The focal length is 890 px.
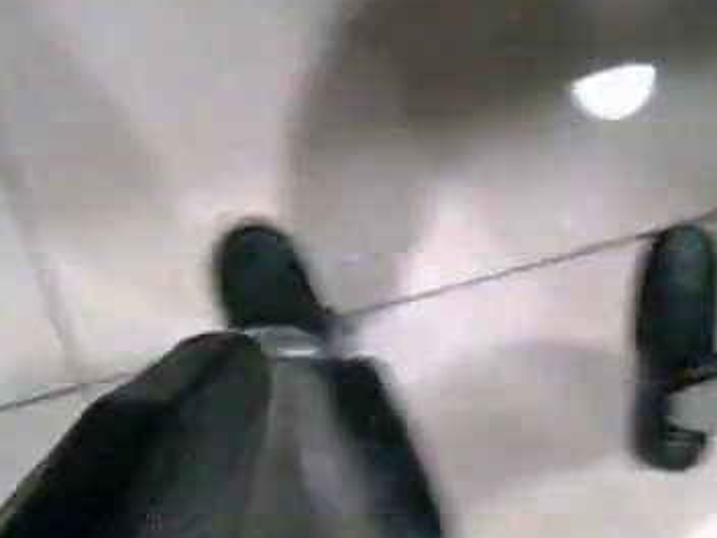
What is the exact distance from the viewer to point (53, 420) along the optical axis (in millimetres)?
538

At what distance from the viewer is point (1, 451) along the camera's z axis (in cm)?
54.4

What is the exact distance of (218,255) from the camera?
523mm

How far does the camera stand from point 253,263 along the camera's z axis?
0.521m
